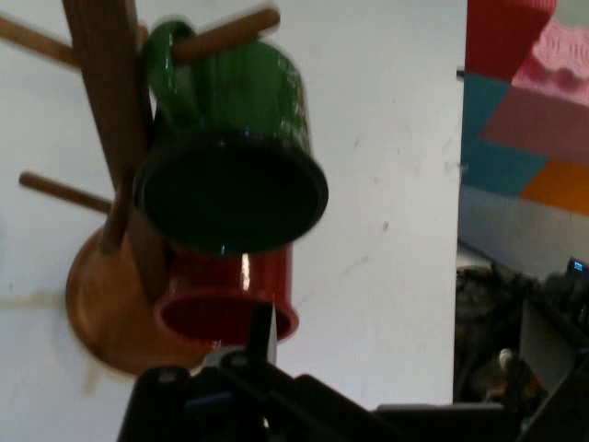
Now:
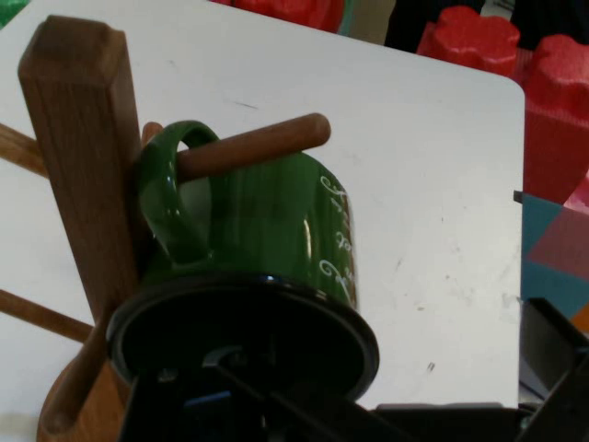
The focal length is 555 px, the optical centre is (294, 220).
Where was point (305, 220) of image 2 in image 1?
[266, 93]
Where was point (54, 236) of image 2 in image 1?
[46, 139]
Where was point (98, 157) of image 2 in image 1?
[116, 49]
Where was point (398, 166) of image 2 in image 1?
[352, 55]
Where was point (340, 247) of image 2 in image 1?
[296, 113]
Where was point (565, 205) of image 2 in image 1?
[513, 84]
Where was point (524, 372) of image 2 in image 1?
[477, 241]
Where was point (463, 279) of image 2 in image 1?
[411, 152]
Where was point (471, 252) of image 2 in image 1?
[419, 129]
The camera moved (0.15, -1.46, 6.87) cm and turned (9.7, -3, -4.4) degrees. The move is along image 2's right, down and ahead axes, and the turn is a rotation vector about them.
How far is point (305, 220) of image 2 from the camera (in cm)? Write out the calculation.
Match in image 1: (266, 93)
Lens distortion: small
With the camera's turn undone = (266, 93) rotated by (-9.7, 3, 4.4) degrees = (301, 188)
Shift in y = 188 - 220 = -32 px
Pixels from centre = 188 - 220 = -32 px
Depth = (focal length · move down - pixels from centre · move ahead) / shift = (555 · (-1.46) - (-32) · 6.87) / (-32) = (-810.3 - (-219.84)) / (-32) = -590.46 / (-32) = 18.5 cm
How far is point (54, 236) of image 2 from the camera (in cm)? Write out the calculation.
Match in image 1: (46, 139)
Lens distortion: small
With the camera's turn undone = (46, 139) rotated by (-9.7, 3, 4.4) degrees = (86, 217)
Shift in x = 86 - 54 = 32 px
Pixels from centre = 86 - 294 = -208 px
Depth = (focal length · move right - pixels from centre · move ahead) / shift = (555 · 0.15 - (-208) · 6.87) / 32 = (83.25 - (-1428.96)) / 32 = 1512.21 / 32 = 47.3 cm
